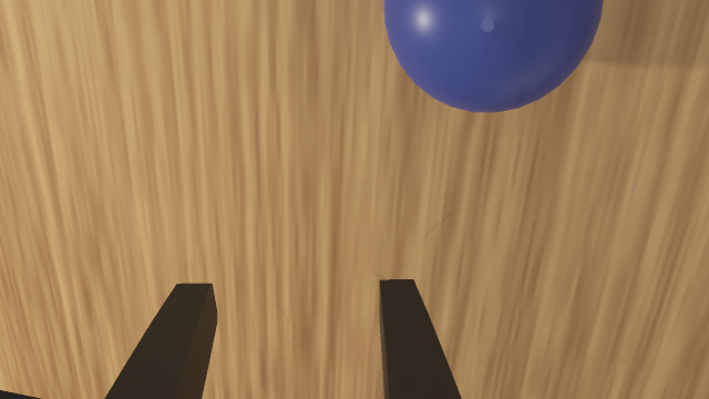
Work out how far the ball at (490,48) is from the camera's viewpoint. It's roughly 0.180 m from the lens.
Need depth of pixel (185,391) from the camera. About 0.091 m.
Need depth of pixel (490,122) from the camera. The depth is 0.261 m.
